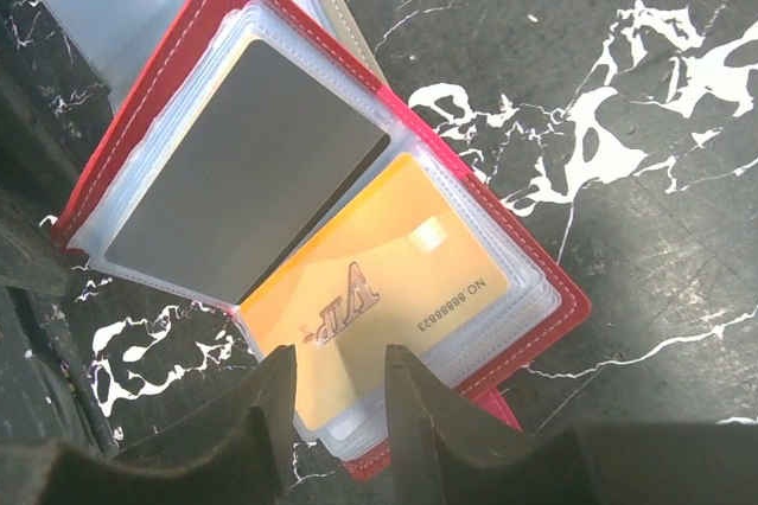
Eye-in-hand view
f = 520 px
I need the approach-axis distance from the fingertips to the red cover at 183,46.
4.2 cm along the approach axis.
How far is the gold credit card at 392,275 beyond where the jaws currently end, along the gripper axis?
Approx. 2.8 cm.
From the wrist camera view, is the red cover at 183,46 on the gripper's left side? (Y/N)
Y
